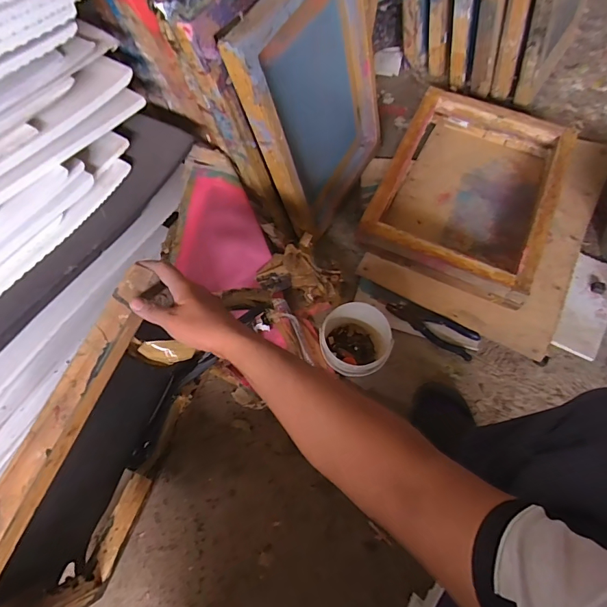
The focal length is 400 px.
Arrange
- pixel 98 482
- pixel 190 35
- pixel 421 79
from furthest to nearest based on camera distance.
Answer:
pixel 421 79, pixel 98 482, pixel 190 35

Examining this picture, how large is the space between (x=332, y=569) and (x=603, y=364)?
642mm

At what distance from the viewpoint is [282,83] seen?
66.5cm

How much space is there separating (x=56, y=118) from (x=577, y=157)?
979mm

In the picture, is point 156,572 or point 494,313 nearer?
point 156,572

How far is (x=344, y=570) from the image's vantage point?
65.9cm

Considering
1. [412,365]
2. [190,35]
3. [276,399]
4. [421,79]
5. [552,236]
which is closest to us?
[276,399]

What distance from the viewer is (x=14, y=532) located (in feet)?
1.306

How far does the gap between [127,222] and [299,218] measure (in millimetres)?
321

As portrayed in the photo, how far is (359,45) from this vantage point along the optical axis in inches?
29.74

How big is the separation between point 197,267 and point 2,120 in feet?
1.277

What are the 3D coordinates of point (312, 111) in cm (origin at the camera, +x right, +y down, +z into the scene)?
(1.8, -37.2, 76.7)

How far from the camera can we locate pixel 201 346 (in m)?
0.452

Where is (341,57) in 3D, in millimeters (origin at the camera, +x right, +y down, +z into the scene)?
(74, -478, 769)

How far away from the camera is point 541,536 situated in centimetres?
26.2

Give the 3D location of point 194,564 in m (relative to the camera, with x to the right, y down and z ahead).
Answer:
(-0.185, 0.442, 0.670)

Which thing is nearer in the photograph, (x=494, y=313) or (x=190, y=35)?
(x=190, y=35)

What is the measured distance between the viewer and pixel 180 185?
29.02 inches

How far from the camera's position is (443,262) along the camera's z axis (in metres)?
0.797

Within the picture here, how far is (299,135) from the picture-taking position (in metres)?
0.750

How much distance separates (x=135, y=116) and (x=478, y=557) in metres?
0.720

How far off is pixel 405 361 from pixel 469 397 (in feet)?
0.460

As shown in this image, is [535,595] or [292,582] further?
[292,582]
